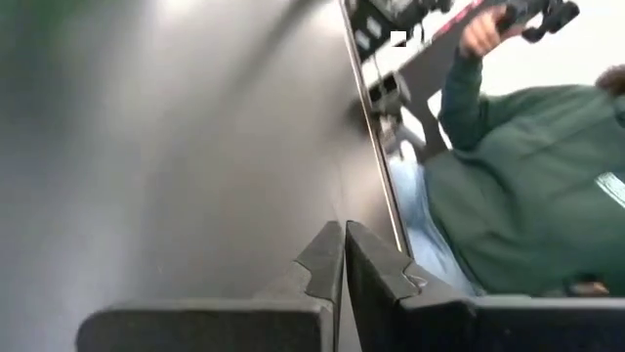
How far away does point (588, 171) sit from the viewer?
58.4 centimetres

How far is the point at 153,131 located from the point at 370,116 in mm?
287

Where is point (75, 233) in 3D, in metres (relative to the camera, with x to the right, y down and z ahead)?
(-0.104, 0.023, 0.136)

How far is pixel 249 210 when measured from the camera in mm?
208

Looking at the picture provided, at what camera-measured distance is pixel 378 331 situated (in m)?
0.069

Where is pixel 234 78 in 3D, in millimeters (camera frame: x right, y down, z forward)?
(-67, -83, 262)

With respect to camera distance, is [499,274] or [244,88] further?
[499,274]

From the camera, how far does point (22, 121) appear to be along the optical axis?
141 millimetres

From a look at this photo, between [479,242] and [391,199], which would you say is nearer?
[391,199]

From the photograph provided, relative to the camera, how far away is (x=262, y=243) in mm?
203

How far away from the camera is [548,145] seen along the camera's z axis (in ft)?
2.080

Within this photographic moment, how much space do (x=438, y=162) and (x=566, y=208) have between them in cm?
28.5

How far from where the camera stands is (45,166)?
13.9cm

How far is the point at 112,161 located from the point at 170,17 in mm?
142

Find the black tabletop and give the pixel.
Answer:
[195,177]

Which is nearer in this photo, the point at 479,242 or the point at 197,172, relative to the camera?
the point at 197,172

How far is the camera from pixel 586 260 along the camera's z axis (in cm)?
57.1

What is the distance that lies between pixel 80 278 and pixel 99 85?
0.349ft
